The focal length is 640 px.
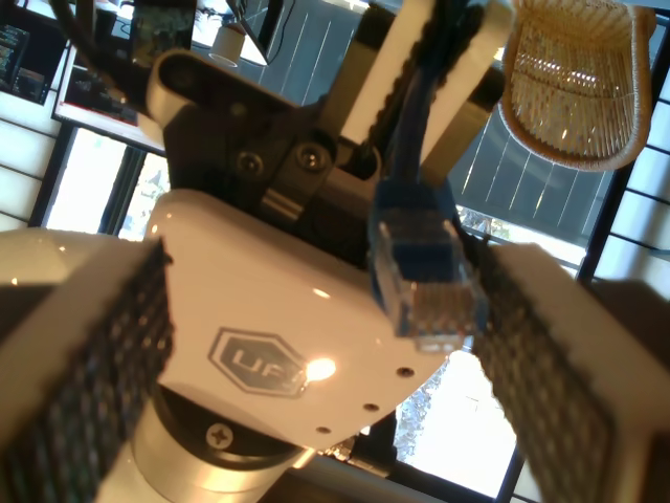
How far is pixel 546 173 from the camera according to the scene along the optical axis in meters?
2.724

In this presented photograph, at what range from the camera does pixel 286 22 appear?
7.472 feet

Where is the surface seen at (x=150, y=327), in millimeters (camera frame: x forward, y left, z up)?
(107, 31, -12)

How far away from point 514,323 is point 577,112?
6.894 ft

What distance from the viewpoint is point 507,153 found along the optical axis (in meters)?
2.805

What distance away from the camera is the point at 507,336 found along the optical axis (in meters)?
0.100

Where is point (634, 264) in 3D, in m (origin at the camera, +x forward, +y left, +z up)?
(2.220, -1.044, -0.031)

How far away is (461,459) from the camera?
2.912 meters

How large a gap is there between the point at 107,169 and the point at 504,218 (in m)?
1.661

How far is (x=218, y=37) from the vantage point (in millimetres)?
1810

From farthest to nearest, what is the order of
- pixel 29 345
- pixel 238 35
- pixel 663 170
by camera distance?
pixel 663 170
pixel 238 35
pixel 29 345

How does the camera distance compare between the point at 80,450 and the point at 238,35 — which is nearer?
the point at 80,450

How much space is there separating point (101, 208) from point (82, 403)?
7.879 ft

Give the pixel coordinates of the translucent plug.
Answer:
(424, 284)

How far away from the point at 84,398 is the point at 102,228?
240.3cm

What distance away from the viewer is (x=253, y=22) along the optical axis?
1892mm

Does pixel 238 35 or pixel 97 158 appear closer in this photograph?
pixel 238 35

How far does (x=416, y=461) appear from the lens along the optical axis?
308.8 cm
